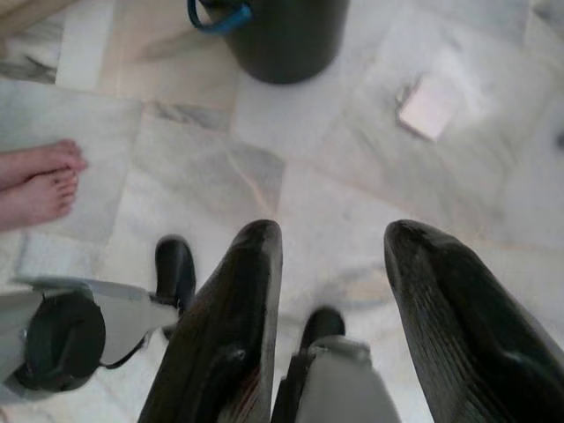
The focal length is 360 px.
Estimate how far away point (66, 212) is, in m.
0.744
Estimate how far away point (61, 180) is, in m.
0.738
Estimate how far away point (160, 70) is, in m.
0.779
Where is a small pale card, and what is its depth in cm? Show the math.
Pixel: (429, 105)
Edge pixels: (414, 131), (445, 80)
Span in pixels = sqrt((445 - 414)^2 + (131 - 80)^2) = 60 px
Physical span: about 12.1 cm
Distance from the camera = focal length * physical span / span in pixels = 360 * 12.1 / 60 = 72.6 cm
